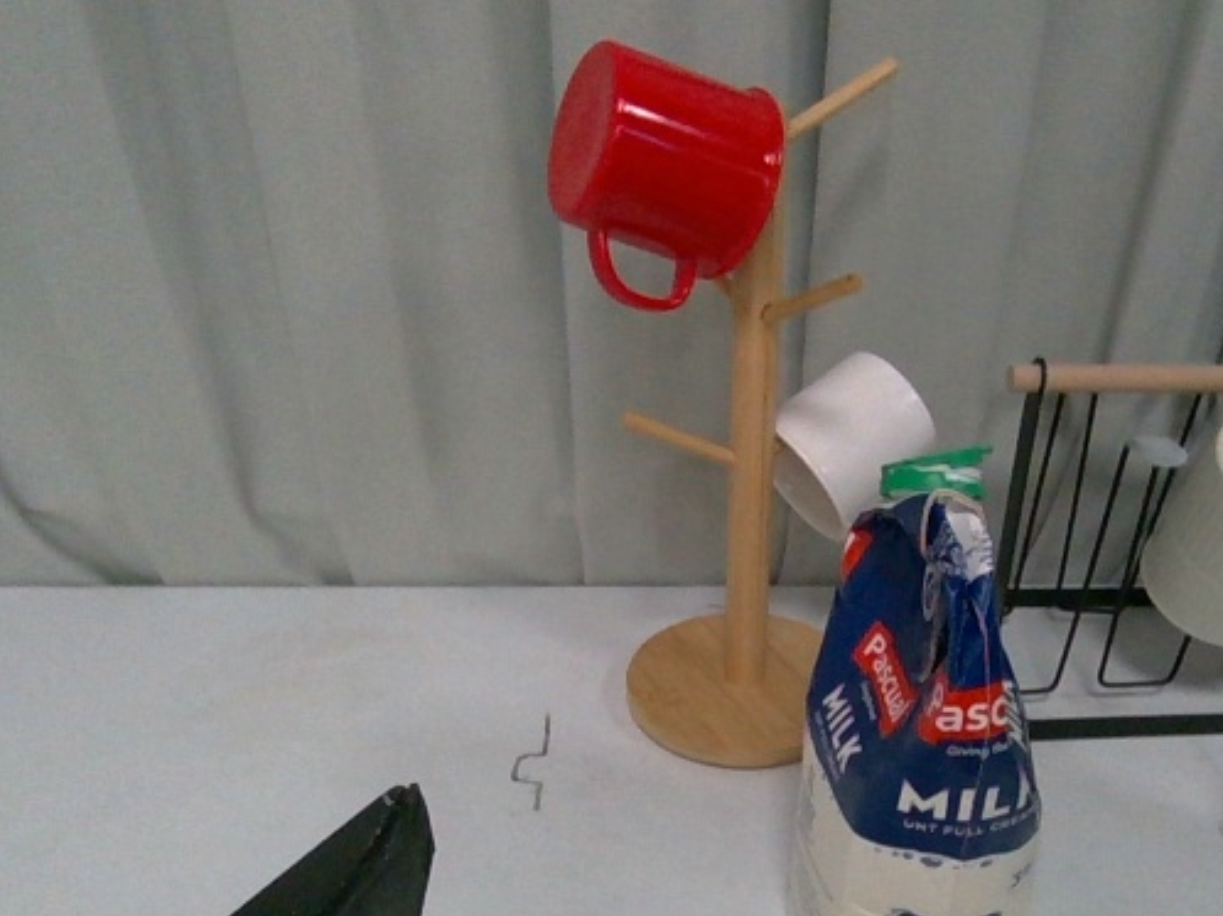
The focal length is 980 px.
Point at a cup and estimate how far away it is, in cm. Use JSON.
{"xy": [666, 155], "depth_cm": 35.1}
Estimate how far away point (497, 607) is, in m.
0.609
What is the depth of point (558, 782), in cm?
48.0
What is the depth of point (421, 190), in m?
0.469
